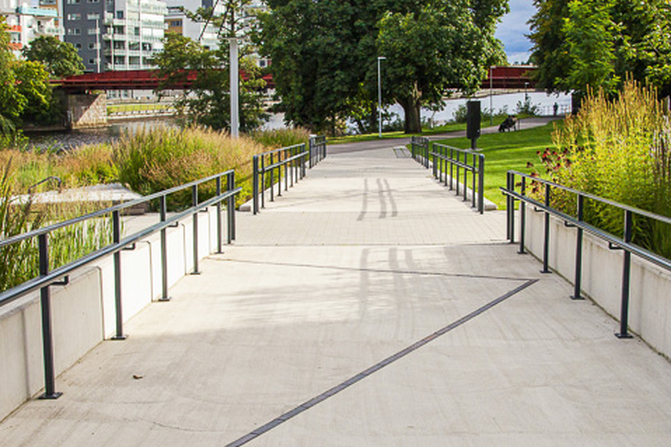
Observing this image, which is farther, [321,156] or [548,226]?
[321,156]

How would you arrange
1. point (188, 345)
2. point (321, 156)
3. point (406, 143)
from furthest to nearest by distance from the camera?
point (406, 143)
point (321, 156)
point (188, 345)

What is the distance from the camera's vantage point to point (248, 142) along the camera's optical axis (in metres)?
24.2

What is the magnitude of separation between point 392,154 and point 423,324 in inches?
1341

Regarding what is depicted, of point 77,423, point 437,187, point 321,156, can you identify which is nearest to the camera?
point 77,423

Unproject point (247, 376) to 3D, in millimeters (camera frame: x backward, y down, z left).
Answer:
(-5720, 945, 546)

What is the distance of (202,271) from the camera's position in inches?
390

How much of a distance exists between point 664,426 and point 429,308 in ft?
10.7

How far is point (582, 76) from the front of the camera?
3652cm

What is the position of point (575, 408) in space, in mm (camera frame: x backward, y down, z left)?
(-5008, 1007, -1304)

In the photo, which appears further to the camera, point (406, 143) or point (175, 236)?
point (406, 143)

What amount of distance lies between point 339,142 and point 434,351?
51.4 m

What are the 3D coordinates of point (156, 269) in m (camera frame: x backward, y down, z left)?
(-8.30, 0.41, 1.60)

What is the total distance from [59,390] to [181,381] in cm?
70

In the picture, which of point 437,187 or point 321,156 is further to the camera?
point 321,156

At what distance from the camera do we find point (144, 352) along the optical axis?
6325 mm

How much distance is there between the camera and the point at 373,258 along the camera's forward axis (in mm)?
10691

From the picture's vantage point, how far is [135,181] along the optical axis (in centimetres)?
1657

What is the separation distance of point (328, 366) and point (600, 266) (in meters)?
3.06

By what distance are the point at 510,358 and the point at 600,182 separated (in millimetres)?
3699

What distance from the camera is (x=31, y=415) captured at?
4904 mm

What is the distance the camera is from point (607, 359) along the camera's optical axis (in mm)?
6044

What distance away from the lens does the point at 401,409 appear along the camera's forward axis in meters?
5.02
